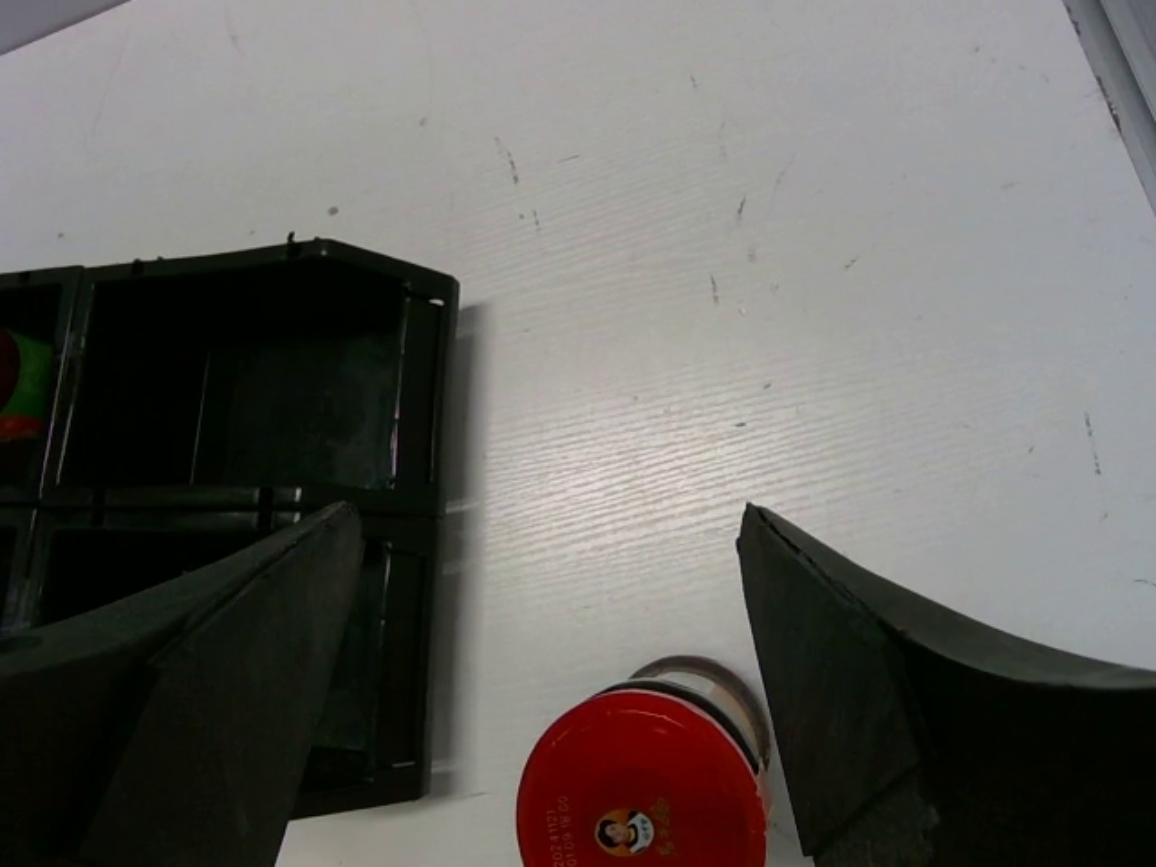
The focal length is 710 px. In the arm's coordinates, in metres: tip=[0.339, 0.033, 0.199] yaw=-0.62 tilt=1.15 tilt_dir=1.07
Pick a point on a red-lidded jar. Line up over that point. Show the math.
Red-lidded jar: pixel (647, 775)
Going straight down, the gripper lands at: (673, 577)
Error right in the picture ≈ 0.011 m (measured in the arm's xy plane; from this camera angle, the point appears left of the landing spot)
Error up in the picture ≈ -0.058 m
Picture right, in the arm's axes = (cos(yaw), sin(yaw)) = (cos(-0.62), sin(-0.62)) = (0.814, -0.581)
Picture up, in the arm's axes = (-sin(yaw), cos(yaw)) = (0.581, 0.814)
Move = error right × picture right + error up × picture up = 0.011 × (0.814, -0.581) + (-0.058) × (0.581, 0.814) = (-0.025, -0.054) m
Target = tip + move = (0.339, 0.033) + (-0.025, -0.054) = (0.314, -0.021) m
Length of the move = √((-0.025)² + (-0.054)²) = 0.060 m
Lined up before the move (within 0.02 m)? 0.060 ≥ 0.02, so no
